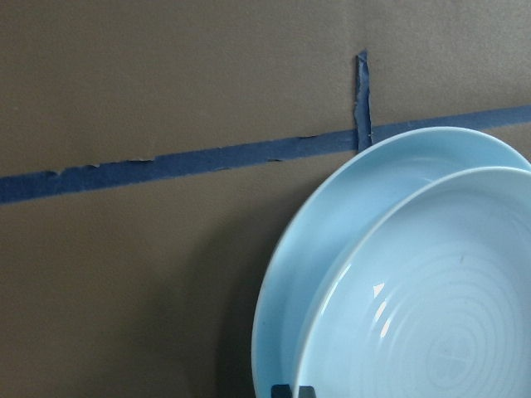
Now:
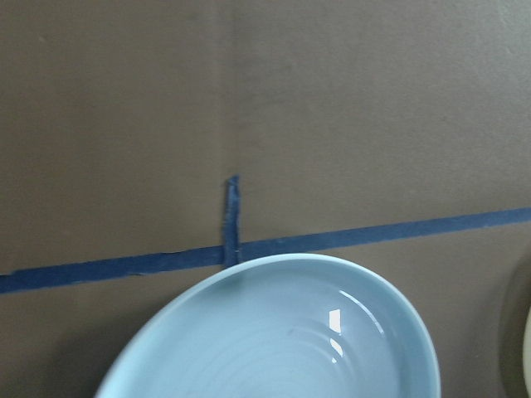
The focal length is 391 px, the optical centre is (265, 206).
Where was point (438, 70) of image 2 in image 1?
out of view
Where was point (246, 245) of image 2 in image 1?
[377, 128]
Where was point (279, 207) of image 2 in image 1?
[407, 87]
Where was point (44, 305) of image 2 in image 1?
[188, 194]
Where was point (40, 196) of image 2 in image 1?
[176, 73]
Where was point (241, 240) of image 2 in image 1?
[372, 124]
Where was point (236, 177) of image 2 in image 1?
[364, 53]
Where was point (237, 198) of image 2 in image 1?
[367, 76]
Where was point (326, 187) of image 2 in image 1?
[451, 66]
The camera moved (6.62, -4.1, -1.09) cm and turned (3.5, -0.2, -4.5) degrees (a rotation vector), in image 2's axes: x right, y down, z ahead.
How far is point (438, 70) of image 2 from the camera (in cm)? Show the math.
Match in image 1: out of view, so can't triangulate
Estimated depth: about 23.0 cm
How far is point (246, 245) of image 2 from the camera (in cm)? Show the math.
Match in image 1: (377, 128)
Lens distortion: small
Without the rotation = (377, 128) rotated by (-3.5, 0.2, 4.5) degrees = (382, 161)
Disparity in x = 382 - 246 = 136 px
Pixels from centre = 382 - 265 = 117 px
Depth = (focal length * move right - pixels from centre * move ahead) / disparity = (391 * 6.62 - 117 * (-1.09)) / 136 = (2588.42 - (-127.53)) / 136 = 2715.95 / 136 = 20.0 cm
